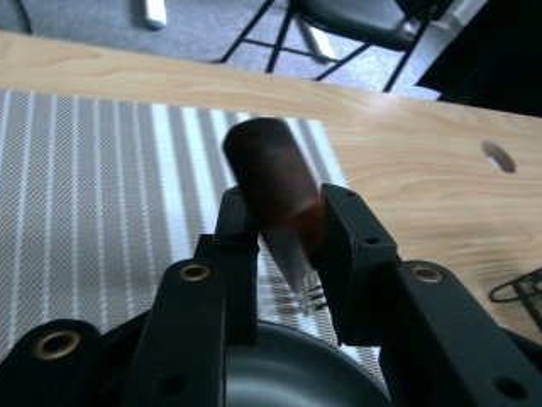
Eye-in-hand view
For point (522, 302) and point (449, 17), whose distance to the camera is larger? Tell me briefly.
Looks like point (449, 17).
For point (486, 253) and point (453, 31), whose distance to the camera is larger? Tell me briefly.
Looks like point (453, 31).
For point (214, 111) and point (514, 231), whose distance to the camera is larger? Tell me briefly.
Looks like point (514, 231).
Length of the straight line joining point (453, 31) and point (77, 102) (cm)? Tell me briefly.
Estimated: 278.0 centimeters.
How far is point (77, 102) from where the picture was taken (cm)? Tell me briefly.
23.9 centimeters.
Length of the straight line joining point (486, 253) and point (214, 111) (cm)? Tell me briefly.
Roughly 26.4 centimeters in a straight line.
